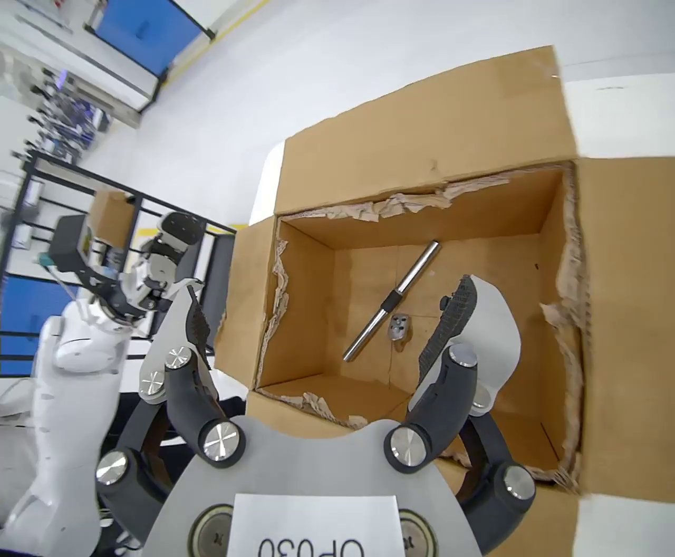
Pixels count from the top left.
Give me the range from the camera to pixel (123, 230).
(A) 1051 millimeters
(B) 542 millimeters
(C) 280 millimeters
=> A
Along the camera's optical axis, how much farther is pixel (144, 158) than pixel (536, 273)?
(A) 5937 millimeters
(B) 2953 millimeters
(C) 11934 millimeters
=> B
how much behind pixel (510, 12) is pixel (181, 122)
(A) 2993 millimeters
(B) 1807 millimeters
(C) 1092 millimeters
(D) 659 millimeters
=> B
Not the pixel distance, the real one: how far is pixel (144, 158) from pixel (123, 230)?
(A) 1654 millimeters
(B) 2963 millimeters
(C) 5310 millimeters
(D) 9515 millimeters
=> B
Which sits in front relative to the camera, pixel (359, 368) or pixel (148, 55)?
(A) pixel (359, 368)
(B) pixel (148, 55)
=> A
how far apart pixel (148, 55) and pixel (181, 122)
(A) 403 millimeters
(B) 1350 millimeters
(C) 738 millimeters
(D) 2470 millimeters
=> B
